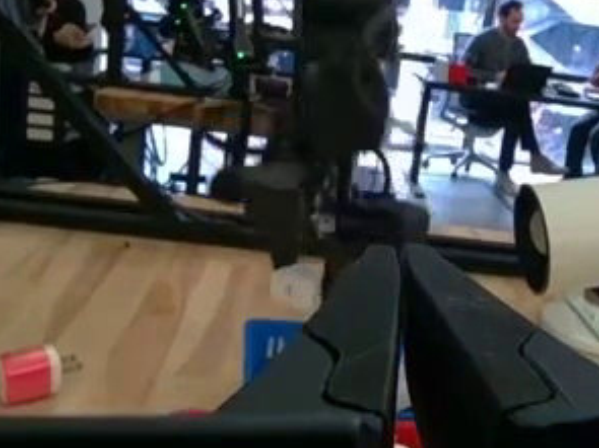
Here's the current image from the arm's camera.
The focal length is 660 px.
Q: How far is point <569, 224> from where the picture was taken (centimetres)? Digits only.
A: 58
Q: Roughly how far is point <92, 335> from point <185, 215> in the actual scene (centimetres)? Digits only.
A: 25
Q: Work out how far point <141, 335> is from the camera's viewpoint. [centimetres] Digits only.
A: 56
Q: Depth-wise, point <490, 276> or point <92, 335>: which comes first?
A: point <92, 335>
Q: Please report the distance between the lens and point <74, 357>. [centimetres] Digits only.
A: 51
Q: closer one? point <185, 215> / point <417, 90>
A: point <185, 215>
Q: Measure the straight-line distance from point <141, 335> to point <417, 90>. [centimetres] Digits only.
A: 384
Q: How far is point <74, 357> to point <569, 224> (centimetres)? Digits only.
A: 43
